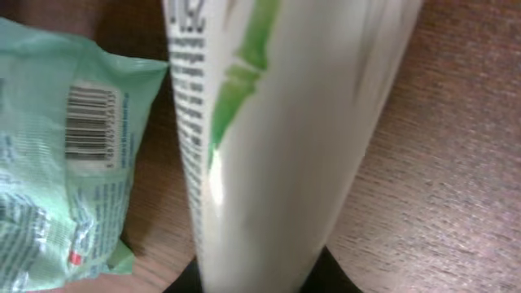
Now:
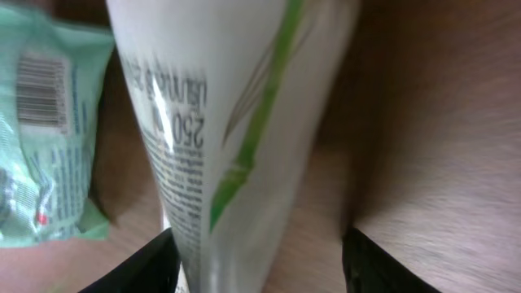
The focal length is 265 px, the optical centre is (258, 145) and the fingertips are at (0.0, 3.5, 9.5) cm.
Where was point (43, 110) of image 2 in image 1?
[91, 143]
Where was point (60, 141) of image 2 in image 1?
[106, 175]
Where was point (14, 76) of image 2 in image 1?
[63, 107]
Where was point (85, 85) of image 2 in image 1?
[135, 116]
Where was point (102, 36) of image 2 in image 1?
[153, 62]
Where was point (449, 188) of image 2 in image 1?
out of view
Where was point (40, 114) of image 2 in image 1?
[87, 147]
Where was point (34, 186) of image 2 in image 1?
[70, 224]
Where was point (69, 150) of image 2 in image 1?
[113, 185]
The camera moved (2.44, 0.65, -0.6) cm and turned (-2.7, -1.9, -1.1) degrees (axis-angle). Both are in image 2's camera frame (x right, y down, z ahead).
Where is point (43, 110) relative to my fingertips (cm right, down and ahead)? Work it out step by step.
Match in image 1: (91, 143)
Lens distortion: small
With the camera's turn undone = (91, 143) rotated by (2.7, 1.9, 1.1) degrees = (103, 128)
Parallax in x = 103 − 43 = 60 px
Pixels from centre = 103 − 258 = -155 px
Depth = (focal length × move right − pixels from centre × move ahead) ÷ parallax = (265 × 2.44 − (-155) × (-0.6)) ÷ 60 = (646.6 − 93) ÷ 60 = 553.6 ÷ 60 = 9.2 cm
Right of the camera = (x − centre x) × depth ÷ focal length = (43 − 258) × 9.2 ÷ 265 = -7.5 cm
Down from the camera = (y − centre y) × depth ÷ focal length = (110 − 145) × 9.2 ÷ 265 = -1.2 cm
From the fingertips = (right, down, depth) − fingertips = (-7.5, -1.2, 9.2) − (0.0, 3.5, 9.5) = (-7.5, -4.7, -0.3) cm
Is that point where the fingertips would close? no
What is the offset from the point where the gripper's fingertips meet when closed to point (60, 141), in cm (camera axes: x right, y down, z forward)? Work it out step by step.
Match in image 1: (106, 175)
Lens distortion: small
With the camera's turn undone = (106, 175) rotated by (2.7, 1.9, 1.1) degrees = (118, 159)
Parallax in x = 118 − 60 = 58 px
Pixels from centre = 118 − 258 = -140 px
Depth = (focal length × move right − pixels from centre × move ahead) ÷ parallax = (265 × 2.44 − (-140) × (-0.6)) ÷ 58 = (646.6 − 84) ÷ 58 = 562.6 ÷ 58 = 9.7 cm
Right of the camera = (x − centre x) × depth ÷ focal length = (60 − 258) × 9.7 ÷ 265 = -7.2 cm
Down from the camera = (y − centre y) × depth ÷ focal length = (141 − 145) × 9.7 ÷ 265 = -0.1 cm
From the fingertips = (right, down, depth) − fingertips = (-7.2, -0.1, 9.7) − (0.0, 3.5, 9.5) = (-7.2, -3.6, 0.2) cm
Is that point where the fingertips would close? no
